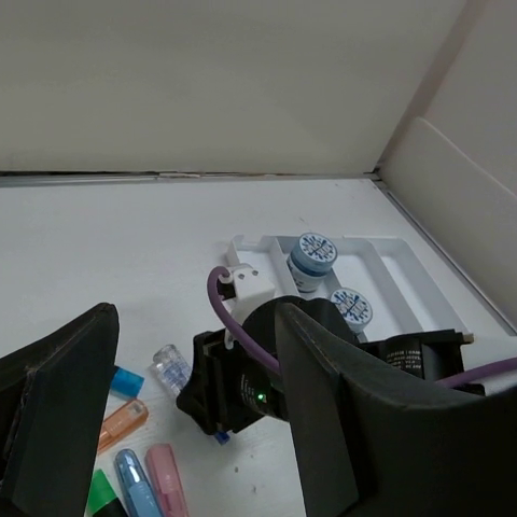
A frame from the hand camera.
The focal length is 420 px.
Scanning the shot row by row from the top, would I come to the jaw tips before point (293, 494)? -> yes
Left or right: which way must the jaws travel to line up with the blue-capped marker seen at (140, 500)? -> left
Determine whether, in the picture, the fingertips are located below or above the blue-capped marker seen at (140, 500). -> above
